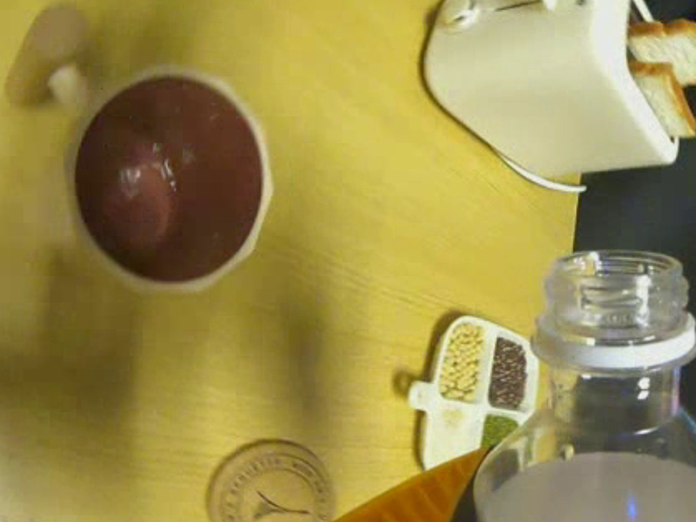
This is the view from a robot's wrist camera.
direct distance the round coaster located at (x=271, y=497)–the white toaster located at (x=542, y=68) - 37.0 centimetres
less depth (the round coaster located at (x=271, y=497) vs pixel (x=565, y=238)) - the round coaster located at (x=271, y=497)
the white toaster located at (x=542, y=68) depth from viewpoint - 34.3 centimetres
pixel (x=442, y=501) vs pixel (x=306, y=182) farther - pixel (x=306, y=182)
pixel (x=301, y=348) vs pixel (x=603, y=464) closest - pixel (x=603, y=464)
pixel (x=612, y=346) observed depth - 8.7 centimetres
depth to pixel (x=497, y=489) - 10.7 centimetres
